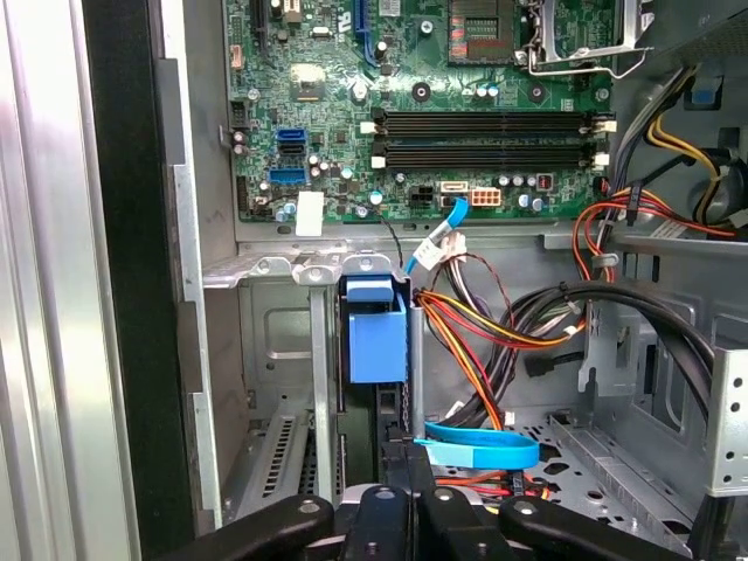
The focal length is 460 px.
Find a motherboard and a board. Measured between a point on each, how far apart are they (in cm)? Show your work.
Motherboard: at (399, 108), depth ≈ 29.6 cm
Board: at (316, 84), depth ≈ 29.1 cm
Offset across the image ≈ 5.4 cm
Depth offset = 29.6 - 29.1 = 0.5 cm
Straight-line distance = √(offset across the image² + depth offset²) = √(5.4² + 0.5²) = 5.4 cm
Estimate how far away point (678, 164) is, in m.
0.323
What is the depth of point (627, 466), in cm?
28.6
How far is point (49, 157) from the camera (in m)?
0.138
